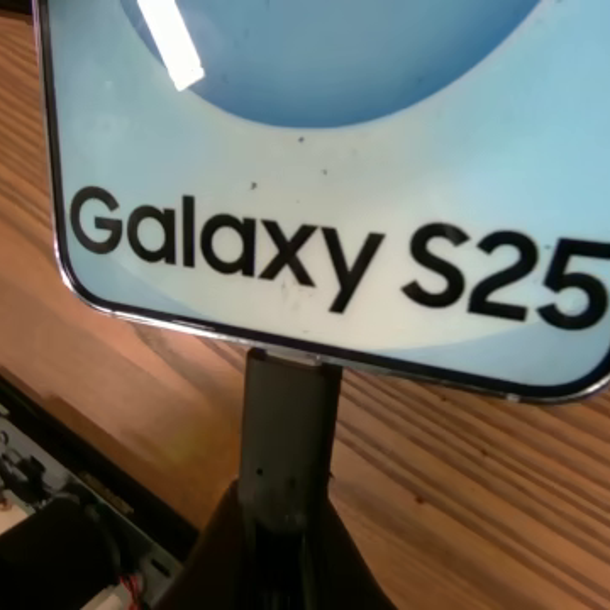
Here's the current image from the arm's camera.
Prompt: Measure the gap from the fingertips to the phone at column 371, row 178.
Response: approx. 2.4 in

